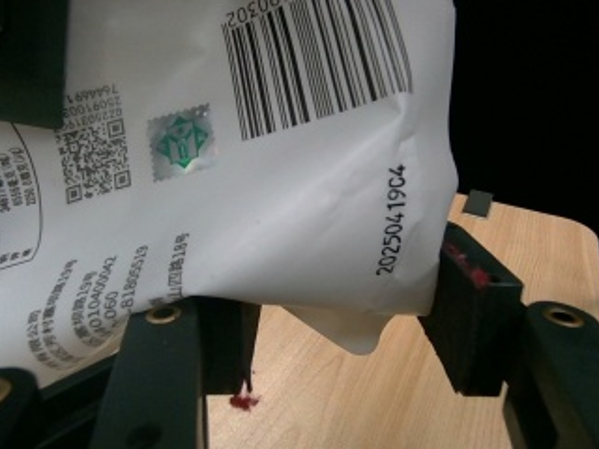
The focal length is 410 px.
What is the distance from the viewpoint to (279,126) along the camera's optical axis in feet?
0.228

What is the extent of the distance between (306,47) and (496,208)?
340mm

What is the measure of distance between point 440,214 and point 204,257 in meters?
0.040

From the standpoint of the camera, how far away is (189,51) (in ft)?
0.241

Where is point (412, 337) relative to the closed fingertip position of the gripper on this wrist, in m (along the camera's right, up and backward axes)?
(0.057, -0.059, -0.123)

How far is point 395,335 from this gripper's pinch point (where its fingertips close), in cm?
14.5

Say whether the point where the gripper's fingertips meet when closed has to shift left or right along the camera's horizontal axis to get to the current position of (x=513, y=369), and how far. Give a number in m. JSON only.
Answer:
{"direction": "right", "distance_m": 0.028}

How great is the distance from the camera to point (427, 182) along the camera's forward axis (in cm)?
6.6

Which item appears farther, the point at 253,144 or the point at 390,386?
the point at 390,386

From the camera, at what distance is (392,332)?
240 mm

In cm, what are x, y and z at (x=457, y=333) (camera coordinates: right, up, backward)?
(2.9, -2.0, -7.3)

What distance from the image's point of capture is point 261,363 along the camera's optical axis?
0.222 meters

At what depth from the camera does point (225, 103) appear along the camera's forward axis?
0.073 meters

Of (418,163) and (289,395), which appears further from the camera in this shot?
(289,395)

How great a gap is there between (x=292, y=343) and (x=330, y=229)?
18.2 centimetres

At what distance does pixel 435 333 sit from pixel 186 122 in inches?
2.51

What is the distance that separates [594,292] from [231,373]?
287mm

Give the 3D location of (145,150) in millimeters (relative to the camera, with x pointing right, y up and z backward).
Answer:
(-29, 14, -76)

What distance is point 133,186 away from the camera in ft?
0.252

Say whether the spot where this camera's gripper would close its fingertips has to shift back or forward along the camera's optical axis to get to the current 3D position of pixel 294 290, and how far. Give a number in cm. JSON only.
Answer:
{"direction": "back", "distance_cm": 4.7}

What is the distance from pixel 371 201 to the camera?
0.065 metres

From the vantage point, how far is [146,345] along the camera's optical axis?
5.6cm

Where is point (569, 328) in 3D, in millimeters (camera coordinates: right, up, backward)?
(41, -16, -62)

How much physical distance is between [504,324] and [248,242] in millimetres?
45

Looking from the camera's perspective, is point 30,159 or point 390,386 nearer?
point 30,159
